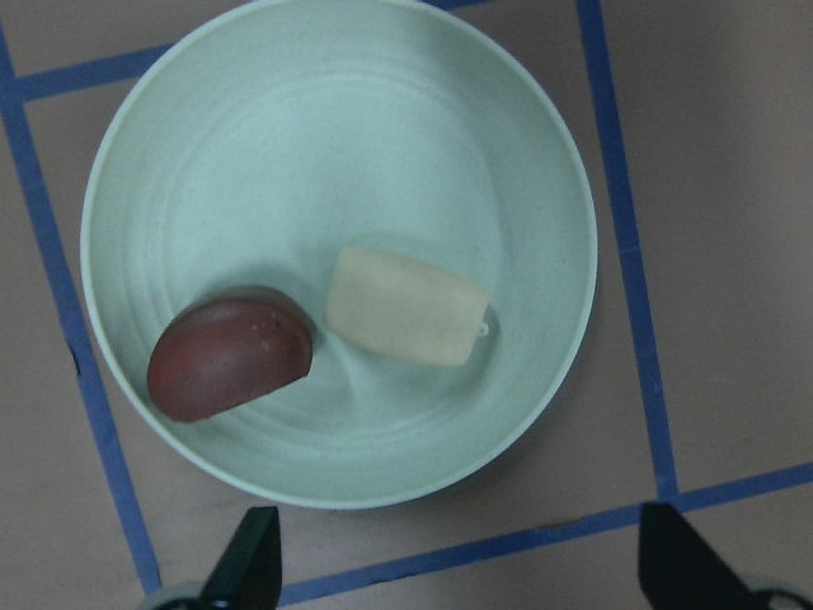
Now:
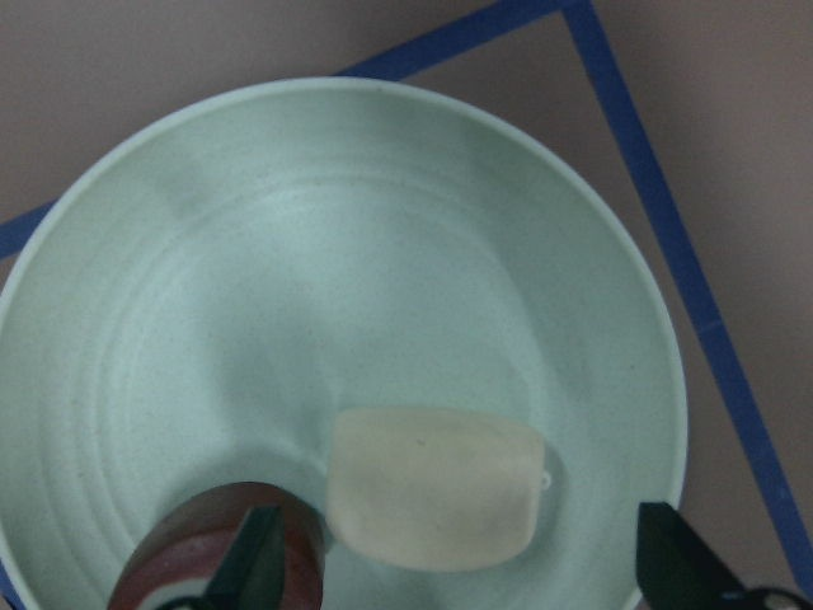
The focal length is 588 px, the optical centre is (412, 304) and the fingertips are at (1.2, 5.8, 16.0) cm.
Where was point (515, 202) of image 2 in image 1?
[506, 121]
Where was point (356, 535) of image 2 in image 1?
[343, 321]
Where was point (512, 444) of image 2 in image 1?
[466, 286]
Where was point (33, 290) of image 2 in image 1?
[145, 104]
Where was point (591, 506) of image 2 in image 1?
[513, 359]
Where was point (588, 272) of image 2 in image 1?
[547, 184]
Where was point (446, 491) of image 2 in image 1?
[412, 306]
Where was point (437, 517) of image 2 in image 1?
[403, 318]
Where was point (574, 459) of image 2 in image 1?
[509, 325]
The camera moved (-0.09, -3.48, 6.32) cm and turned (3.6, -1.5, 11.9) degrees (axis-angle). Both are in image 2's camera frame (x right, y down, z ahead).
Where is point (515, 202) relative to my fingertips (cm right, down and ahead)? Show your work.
Same point in image 1: (506, 121)
Lens distortion: small
With the camera's turn undone = (506, 121) rotated by (-3.6, 1.5, -11.9) degrees = (484, 143)
Parallax in y = 143 − 202 = -59 px
Pixels from centre = 143 − 304 = -161 px
Depth = (focal length × move down − pixels from centre × move ahead) / parallax = (588 × (-3.48) − (-161) × 6.32) / (-59) = (-2046.24 − (-1017.52)) / (-59) = -1028.72 / (-59) = 17.4 cm
Right of the camera = (x − centre x) × depth / focal length = (515 − 412) × 17.4 / 588 = 3.0 cm
Down from the camera = (y − centre y) × depth / focal length = (202 − 304) × 17.4 / 588 = -3.0 cm
Offset = (right, down, depth) − fingertips = (3.0, -3.0, 17.4) − (1.2, 5.8, 16.0) = (1.8, -8.8, 1.4) cm
If I closed now, would that point be between the fingertips? no
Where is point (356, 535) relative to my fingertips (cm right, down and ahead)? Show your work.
Same point in image 1: (343, 321)
Lens distortion: small
With the camera's turn undone = (343, 321) rotated by (-3.6, 1.5, -11.9) degrees = (367, 370)
Parallax in y = 370 − 535 = -165 px
Pixels from centre = 370 − 304 = 66 px
Depth = (focal length × move down − pixels from centre × move ahead) / parallax = (588 × (-3.48) − 66 × 6.32) / (-165) = (-2046.24 − 417.12) / (-165) = -2463.36 / (-165) = 14.9 cm
Right of the camera = (x − centre x) × depth / focal length = (356 − 412) × 14.9 / 588 = -1.4 cm
Down from the camera = (y − centre y) × depth / focal length = (535 − 304) × 14.9 / 588 = 5.9 cm
Offset = (right, down, depth) − fingertips = (-1.4, 5.9, 14.9) − (1.2, 5.8, 16.0) = (-2.6, 0.1, -1.1) cm
If I closed now, would that point be between the fingertips? maybe
